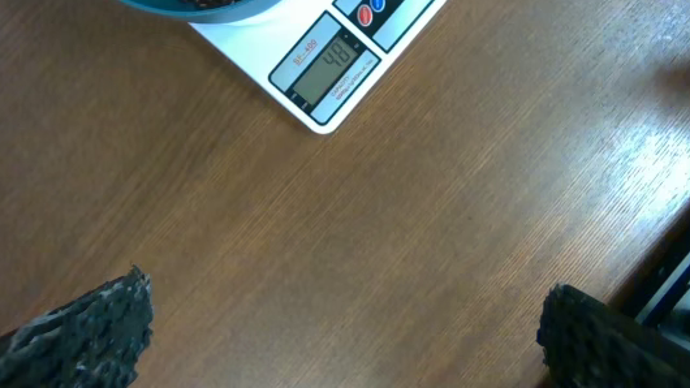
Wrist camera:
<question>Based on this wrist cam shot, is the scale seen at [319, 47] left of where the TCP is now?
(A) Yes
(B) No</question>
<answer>(A)</answer>
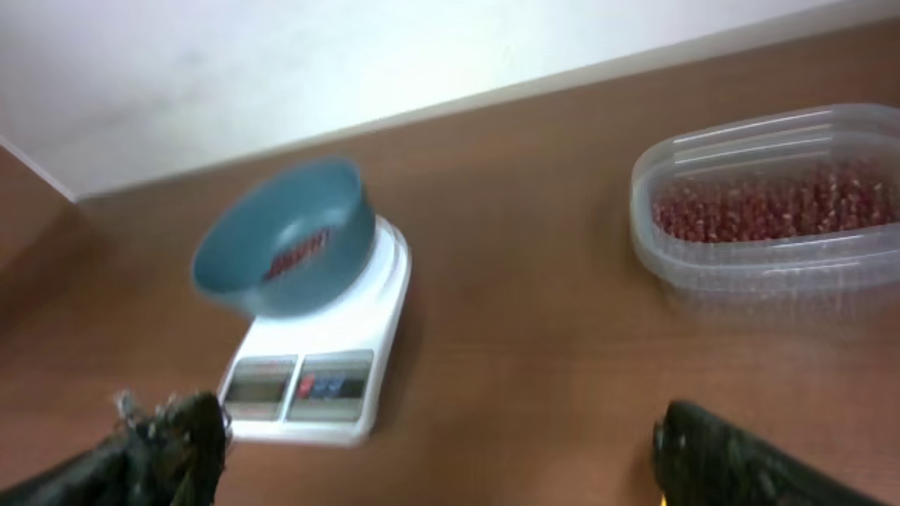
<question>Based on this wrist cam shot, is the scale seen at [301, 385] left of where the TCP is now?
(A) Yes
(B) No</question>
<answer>(A)</answer>
